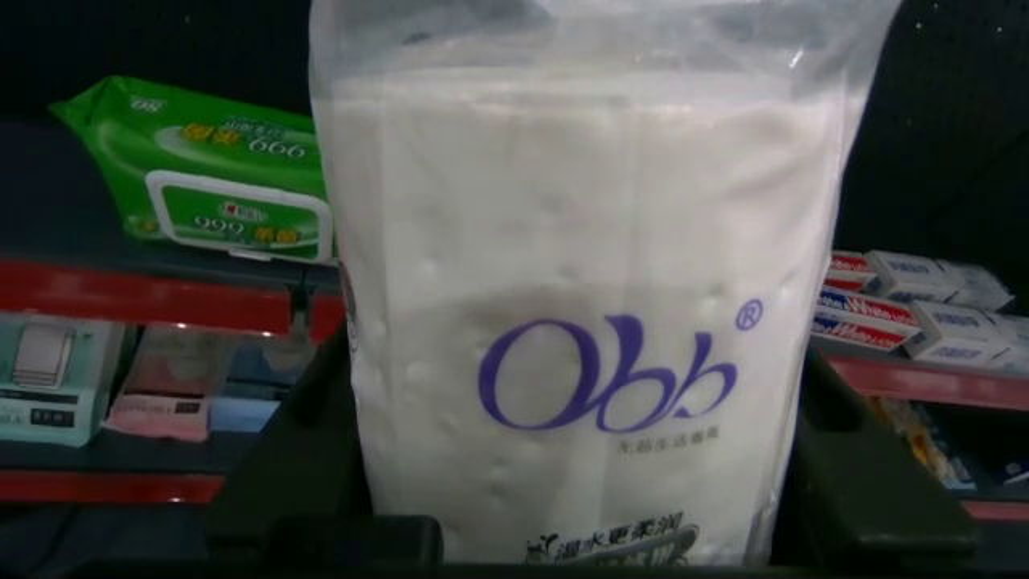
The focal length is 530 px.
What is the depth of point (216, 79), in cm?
53.9
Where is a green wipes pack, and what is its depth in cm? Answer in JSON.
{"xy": [209, 160], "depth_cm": 33.2}
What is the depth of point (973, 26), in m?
0.569
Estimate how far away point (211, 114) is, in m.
0.354
